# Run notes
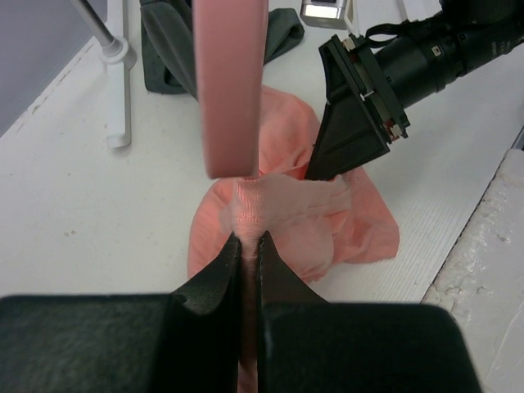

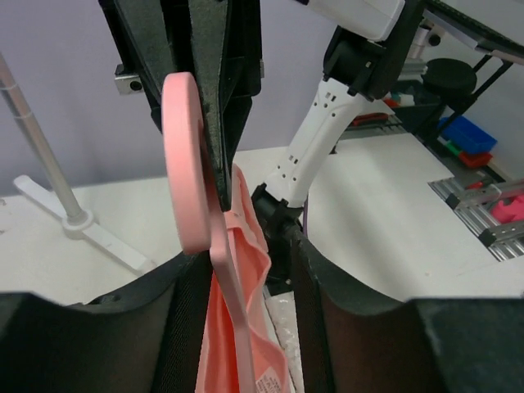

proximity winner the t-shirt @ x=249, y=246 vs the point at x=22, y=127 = The t-shirt @ x=249, y=246.
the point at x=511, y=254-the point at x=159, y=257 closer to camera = The point at x=159, y=257.
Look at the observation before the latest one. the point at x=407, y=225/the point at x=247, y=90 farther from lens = The point at x=407, y=225.
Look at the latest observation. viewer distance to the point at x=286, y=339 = 53cm.
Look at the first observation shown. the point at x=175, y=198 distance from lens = 48cm.
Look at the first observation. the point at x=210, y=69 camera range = 7cm.
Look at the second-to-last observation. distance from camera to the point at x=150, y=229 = 47cm.
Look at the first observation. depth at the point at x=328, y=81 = 26cm.
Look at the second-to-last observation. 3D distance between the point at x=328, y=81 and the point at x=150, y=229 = 33cm.
